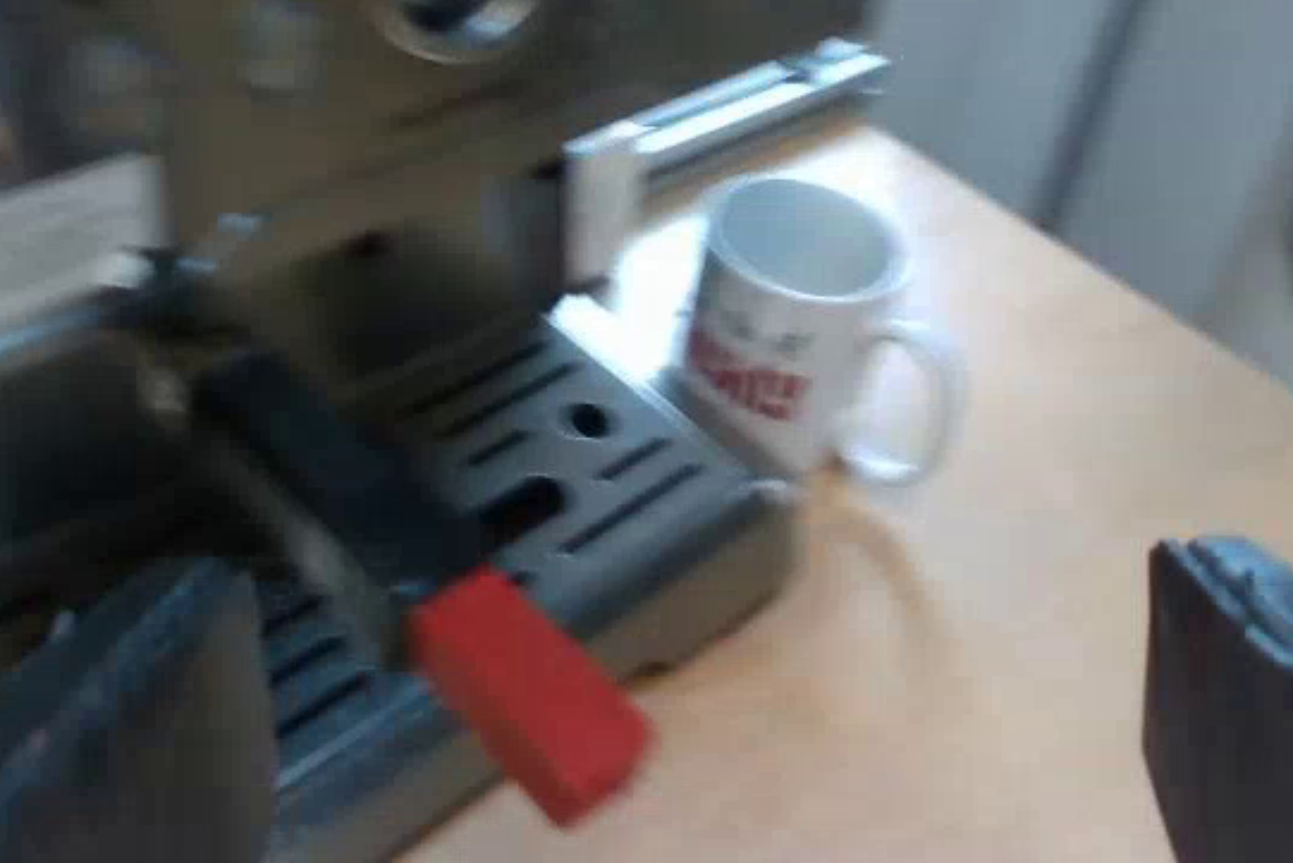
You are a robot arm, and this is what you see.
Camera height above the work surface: 40.8 cm
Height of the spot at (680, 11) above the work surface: 25.5 cm
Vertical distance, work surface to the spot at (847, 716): 0.0 cm
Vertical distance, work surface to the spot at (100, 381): 10.6 cm
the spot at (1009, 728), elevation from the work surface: 0.0 cm
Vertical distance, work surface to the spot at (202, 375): 20.0 cm
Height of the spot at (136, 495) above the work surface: 5.8 cm
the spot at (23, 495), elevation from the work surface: 7.6 cm
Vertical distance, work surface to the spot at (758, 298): 8.9 cm
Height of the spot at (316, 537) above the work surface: 19.3 cm
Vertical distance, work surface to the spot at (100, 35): 28.5 cm
